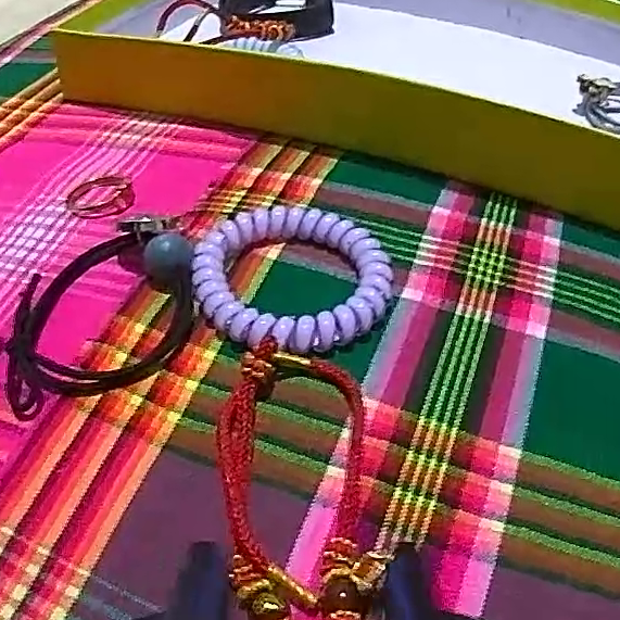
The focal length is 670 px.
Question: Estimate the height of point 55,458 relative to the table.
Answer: Its height is 0.0cm.

